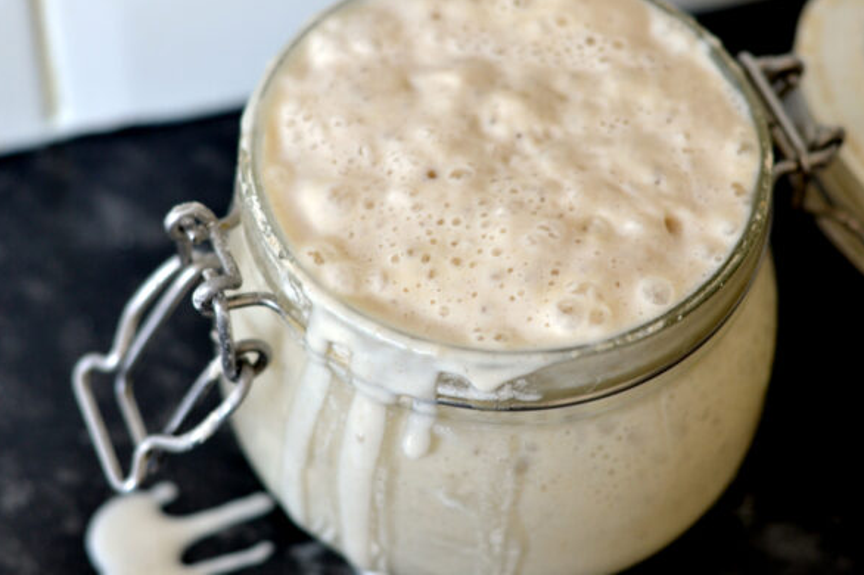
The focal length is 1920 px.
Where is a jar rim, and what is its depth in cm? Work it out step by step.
Position in the image: (510, 357)
Opposite edges: (236, 202), (763, 251)
Span in pixels = √((763 - 236)² + (251 - 202)²) = 529 px
Actual span ≈ 9.3 cm
Distance = focal length × actual span / span in pixels = 1920 × 9.3 / 529 = 33.8 cm
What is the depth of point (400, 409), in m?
0.337
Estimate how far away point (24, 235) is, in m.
0.444
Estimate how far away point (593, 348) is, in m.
0.324
